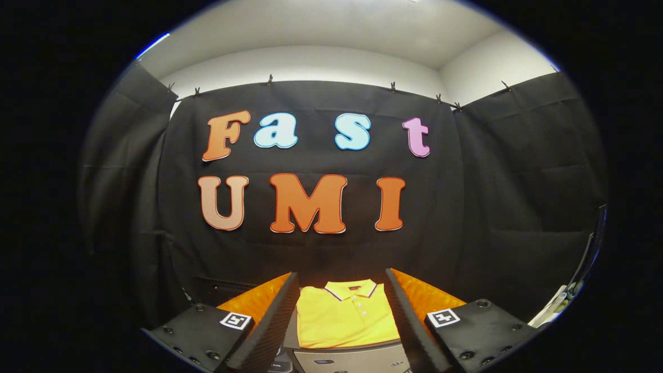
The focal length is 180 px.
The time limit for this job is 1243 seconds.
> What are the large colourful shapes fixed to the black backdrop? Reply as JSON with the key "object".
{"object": "letters"}
> What's the distance from my viewpoint to the folded yellow polo shirt seen at (346, 322)? Answer in millimetres. Answer in a sentence.
Relative to the camera, the folded yellow polo shirt seen at (346, 322) sits at a depth of 333 mm.
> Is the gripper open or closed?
The gripper is open.
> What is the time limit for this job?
1243 seconds
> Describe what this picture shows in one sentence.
A fisheye view shows a two-jawed gripper with black and orange fingers in front of a yellow collared shirt, with black curtains behind it bearing colourful letters that spell "Fast UMI".
